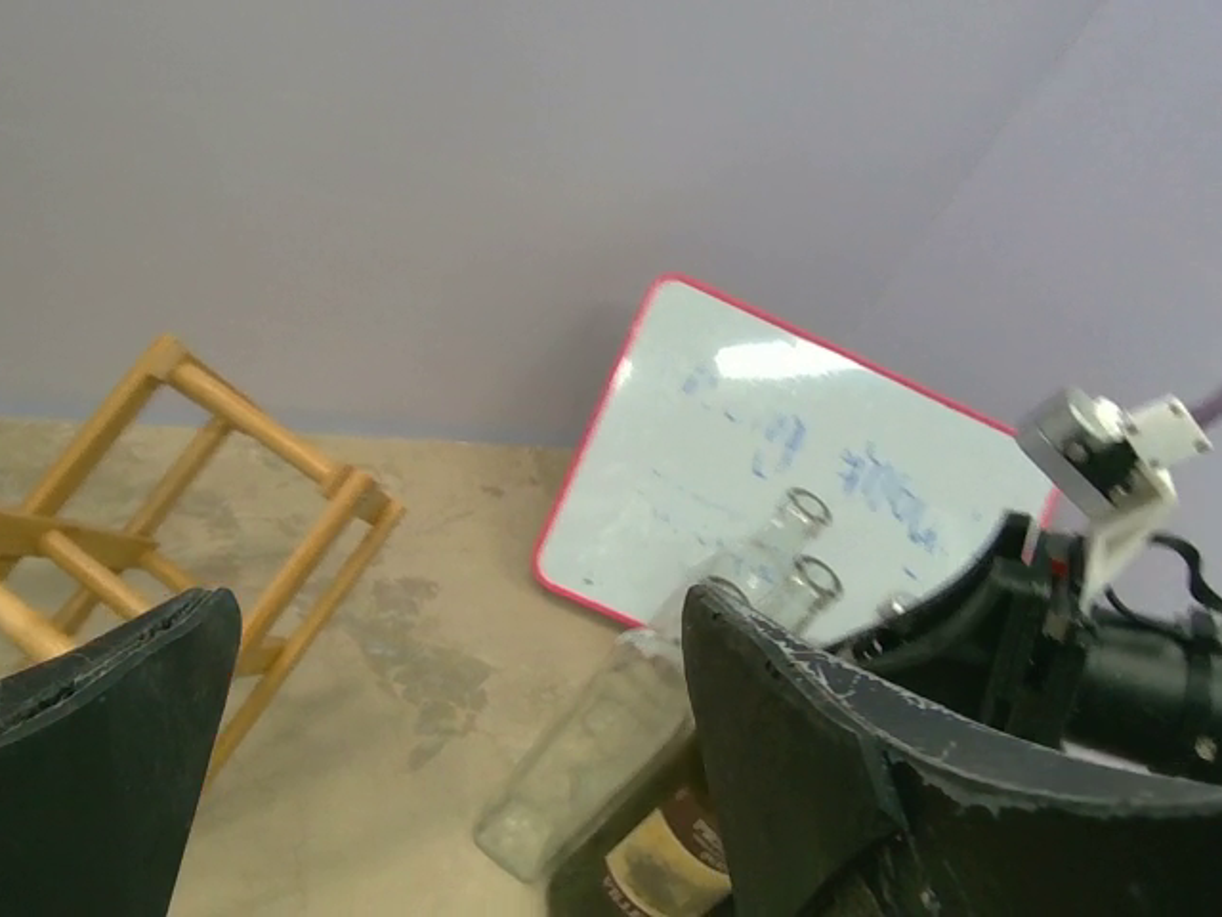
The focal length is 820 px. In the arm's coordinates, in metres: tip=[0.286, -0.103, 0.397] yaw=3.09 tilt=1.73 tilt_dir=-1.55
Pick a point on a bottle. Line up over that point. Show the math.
Bottle: at (613, 734)
Where the gripper would land: below the picture
Gap right in the picture ≈ 0.171 m
Gap up in the picture ≈ 0.163 m
Picture right, in the arm's axes = (cos(yaw), sin(yaw)) = (cos(3.09), sin(3.09)) = (-0.999, 0.052)
Picture up, in the arm's axes = (-sin(yaw), cos(yaw)) = (-0.052, -0.999)
Move = gap right × picture right + gap up × picture up = 0.171 × (-0.999, 0.052) + 0.163 × (-0.052, -0.999) = (-0.179, -0.154) m
Target = tip + move = (0.286, -0.103) + (-0.179, -0.154) = (0.107, -0.257) m
Distance to move = √((-0.179)² + (-0.154)²) = 0.236 m
Already lined up (within 0.02 m)? 0.236 ≥ 0.02, so no
